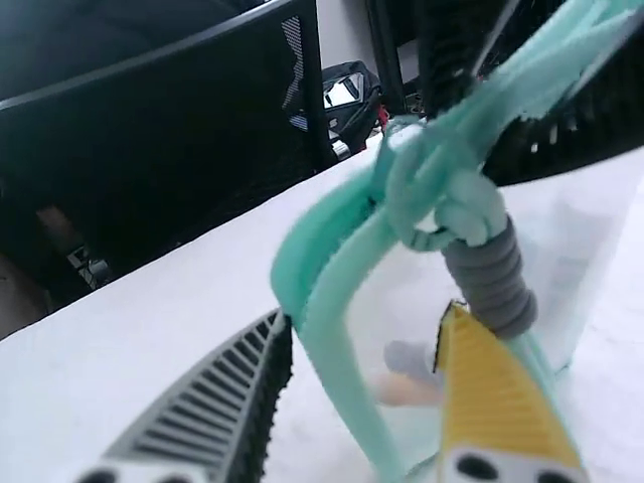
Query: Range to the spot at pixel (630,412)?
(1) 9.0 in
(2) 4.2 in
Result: (1)
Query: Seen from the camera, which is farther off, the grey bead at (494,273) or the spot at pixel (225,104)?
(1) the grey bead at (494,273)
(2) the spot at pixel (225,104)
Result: (2)
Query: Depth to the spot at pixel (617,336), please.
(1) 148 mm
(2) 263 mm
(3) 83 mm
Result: (2)
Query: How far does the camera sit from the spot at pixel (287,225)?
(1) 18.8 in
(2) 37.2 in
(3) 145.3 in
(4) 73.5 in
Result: (1)
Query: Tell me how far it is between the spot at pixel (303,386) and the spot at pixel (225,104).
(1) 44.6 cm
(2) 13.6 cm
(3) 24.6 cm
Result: (1)
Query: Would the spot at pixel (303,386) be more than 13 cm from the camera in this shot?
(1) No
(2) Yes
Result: (2)
